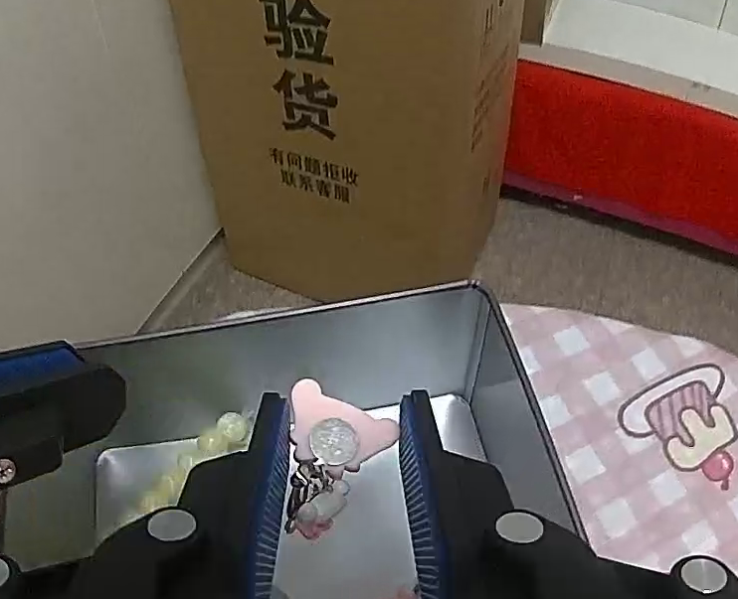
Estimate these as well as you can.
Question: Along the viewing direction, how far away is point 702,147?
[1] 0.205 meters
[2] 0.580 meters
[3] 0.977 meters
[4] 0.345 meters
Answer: [3] 0.977 meters

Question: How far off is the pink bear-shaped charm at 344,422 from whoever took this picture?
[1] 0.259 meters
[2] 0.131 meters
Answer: [2] 0.131 meters

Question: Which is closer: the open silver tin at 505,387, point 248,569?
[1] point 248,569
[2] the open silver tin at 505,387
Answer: [1] point 248,569

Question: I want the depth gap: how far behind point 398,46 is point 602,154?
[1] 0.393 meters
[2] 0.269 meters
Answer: [1] 0.393 meters

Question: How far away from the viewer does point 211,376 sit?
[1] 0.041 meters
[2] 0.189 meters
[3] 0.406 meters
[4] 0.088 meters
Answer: [2] 0.189 meters

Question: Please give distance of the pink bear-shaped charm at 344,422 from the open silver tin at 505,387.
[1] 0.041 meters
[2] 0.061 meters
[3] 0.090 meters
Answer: [2] 0.061 meters

